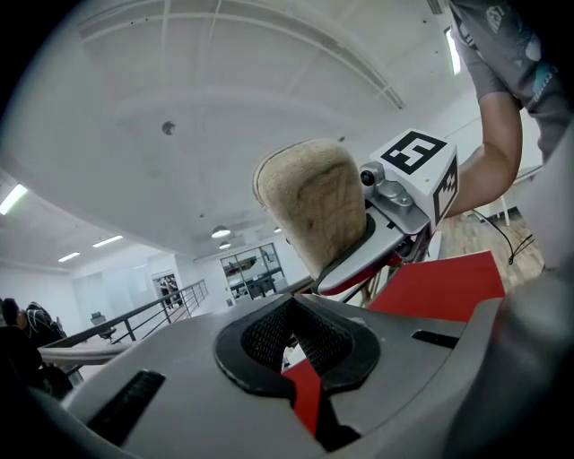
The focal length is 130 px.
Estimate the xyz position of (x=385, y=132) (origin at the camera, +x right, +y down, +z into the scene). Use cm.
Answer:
(294.0, -296.8, 325.3)

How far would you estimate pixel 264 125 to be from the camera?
8.364ft

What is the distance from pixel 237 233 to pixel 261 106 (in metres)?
5.871

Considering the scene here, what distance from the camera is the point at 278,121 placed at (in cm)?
255.8

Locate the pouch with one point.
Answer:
[314, 211]

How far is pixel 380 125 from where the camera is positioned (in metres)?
3.210

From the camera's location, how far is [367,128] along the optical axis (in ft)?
11.221

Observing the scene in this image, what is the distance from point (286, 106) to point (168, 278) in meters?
6.308

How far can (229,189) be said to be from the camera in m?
3.926

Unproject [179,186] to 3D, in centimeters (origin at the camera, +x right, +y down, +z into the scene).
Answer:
(-278.0, -101.5, 276.4)

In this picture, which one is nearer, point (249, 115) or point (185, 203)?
point (249, 115)

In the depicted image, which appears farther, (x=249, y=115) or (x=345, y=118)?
(x=345, y=118)

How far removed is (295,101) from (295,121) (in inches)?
20.26

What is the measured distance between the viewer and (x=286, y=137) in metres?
3.094

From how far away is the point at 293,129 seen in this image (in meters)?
2.904

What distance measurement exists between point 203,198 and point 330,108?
13.823ft

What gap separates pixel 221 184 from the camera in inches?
140.68

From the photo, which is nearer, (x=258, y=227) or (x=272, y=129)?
(x=272, y=129)
